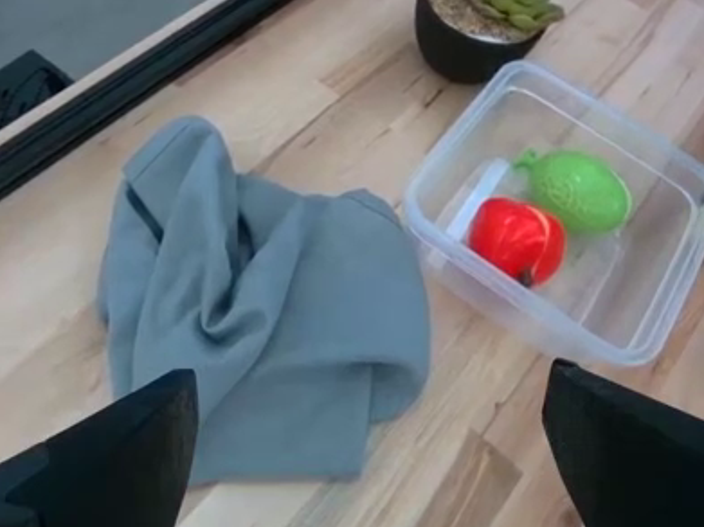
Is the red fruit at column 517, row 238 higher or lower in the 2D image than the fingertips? higher
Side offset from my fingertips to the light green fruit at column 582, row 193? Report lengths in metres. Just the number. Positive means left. -0.170
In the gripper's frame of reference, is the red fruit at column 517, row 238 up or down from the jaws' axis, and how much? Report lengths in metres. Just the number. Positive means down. 0.035
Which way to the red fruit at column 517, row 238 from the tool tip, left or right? right
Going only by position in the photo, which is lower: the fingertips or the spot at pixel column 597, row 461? the spot at pixel column 597, row 461
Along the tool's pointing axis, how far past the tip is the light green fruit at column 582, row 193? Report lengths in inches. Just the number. 11.6
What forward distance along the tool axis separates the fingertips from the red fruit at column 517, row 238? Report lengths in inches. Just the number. 9.7
